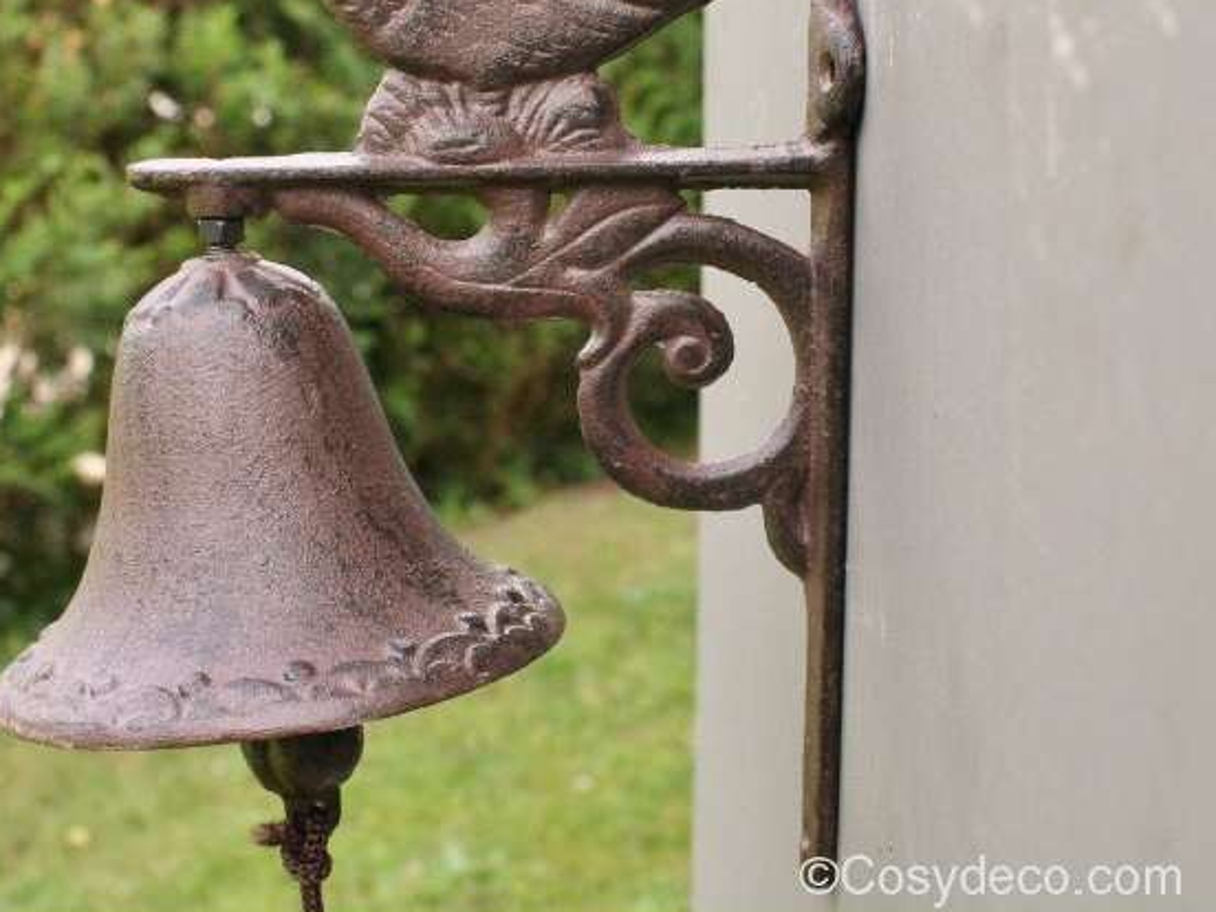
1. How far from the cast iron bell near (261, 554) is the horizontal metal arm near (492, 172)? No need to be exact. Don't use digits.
Three inches.
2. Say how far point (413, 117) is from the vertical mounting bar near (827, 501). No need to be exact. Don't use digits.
Four inches.
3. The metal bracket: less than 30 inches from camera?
Yes.
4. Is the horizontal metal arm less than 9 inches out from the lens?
No.
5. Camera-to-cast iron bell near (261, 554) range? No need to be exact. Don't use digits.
Twenty-one inches.
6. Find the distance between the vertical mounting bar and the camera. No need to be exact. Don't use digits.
Twenty-two inches.
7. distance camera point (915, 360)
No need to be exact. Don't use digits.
Twenty-one inches.
